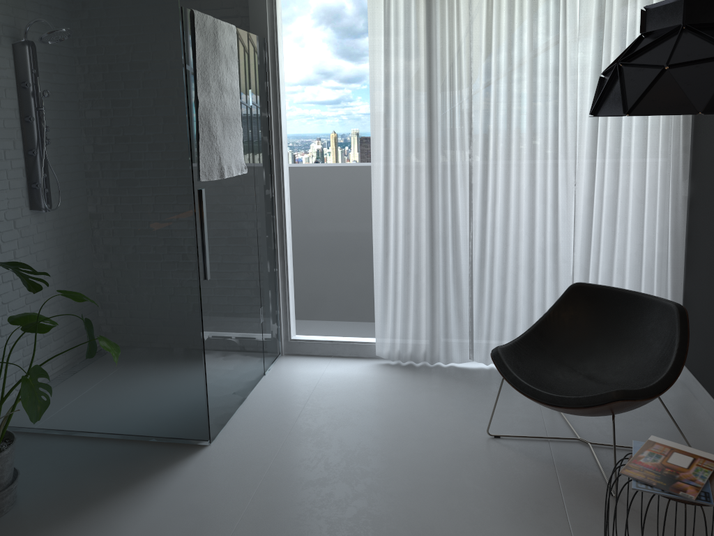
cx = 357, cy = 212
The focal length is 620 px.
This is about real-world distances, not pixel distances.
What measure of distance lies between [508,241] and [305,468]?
5.89 ft

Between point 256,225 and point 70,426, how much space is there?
146 cm

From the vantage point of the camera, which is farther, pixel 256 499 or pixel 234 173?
pixel 234 173

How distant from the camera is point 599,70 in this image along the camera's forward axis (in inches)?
137

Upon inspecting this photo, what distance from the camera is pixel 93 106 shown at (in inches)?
114

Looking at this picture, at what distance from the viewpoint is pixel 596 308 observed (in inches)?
126

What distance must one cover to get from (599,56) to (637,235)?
3.49ft

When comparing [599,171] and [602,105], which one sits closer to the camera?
[602,105]

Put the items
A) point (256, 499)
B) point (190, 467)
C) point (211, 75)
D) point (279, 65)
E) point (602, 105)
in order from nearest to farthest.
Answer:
point (602, 105), point (256, 499), point (190, 467), point (211, 75), point (279, 65)

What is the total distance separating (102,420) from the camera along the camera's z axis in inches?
124

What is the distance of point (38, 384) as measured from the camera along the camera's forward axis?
8.02ft

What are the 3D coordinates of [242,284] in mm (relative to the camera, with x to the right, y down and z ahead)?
(-649, 406, 3507)

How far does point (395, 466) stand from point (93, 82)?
7.43 feet

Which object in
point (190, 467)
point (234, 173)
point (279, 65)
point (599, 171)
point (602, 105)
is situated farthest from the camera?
point (279, 65)

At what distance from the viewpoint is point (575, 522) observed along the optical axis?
7.90 feet

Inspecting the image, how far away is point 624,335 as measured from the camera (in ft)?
10.1

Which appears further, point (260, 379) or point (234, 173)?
point (260, 379)

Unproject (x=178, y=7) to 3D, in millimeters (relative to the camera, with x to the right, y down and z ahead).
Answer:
(-799, -918, 2753)

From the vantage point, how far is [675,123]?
3508mm

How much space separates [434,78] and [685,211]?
165 centimetres

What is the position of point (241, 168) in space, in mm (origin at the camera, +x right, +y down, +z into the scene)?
(-648, -249, 3456)

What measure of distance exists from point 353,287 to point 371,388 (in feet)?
2.38

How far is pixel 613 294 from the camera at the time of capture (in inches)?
125
